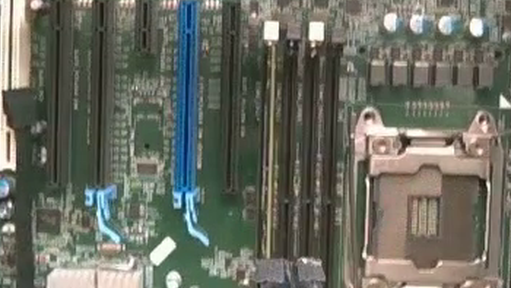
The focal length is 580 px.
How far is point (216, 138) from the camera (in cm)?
27.9
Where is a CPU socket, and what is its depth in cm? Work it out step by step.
Pixel: (428, 183)
Opposite edges: (348, 212), (501, 216)
Apparent span = √((501 − 348)² + (216 − 212)²) = 153 px
Physical span ≈ 7.7 cm
Distance = focal length × physical span ÷ apparent span = 580 × 7.7 ÷ 153 = 29.2 cm
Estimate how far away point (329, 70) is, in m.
0.28
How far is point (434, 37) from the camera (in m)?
0.28
